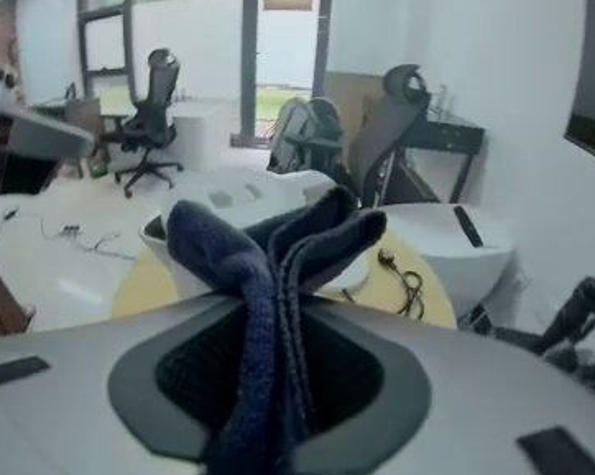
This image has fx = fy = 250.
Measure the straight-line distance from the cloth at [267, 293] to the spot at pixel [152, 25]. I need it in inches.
roughly 134.5 inches
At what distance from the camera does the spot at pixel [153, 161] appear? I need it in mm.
Its depth is about 1940 millimeters.
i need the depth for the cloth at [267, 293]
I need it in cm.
Maybe 9.8 centimeters.
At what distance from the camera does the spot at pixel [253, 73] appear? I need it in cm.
Maybe 219.6 centimeters.
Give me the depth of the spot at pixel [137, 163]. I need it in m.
1.925 meters or so.
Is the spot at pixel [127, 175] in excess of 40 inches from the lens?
yes
